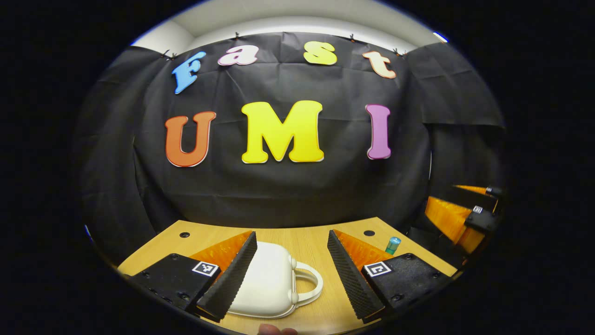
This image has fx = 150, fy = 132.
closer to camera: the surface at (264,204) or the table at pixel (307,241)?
The nearer one is the table at pixel (307,241).
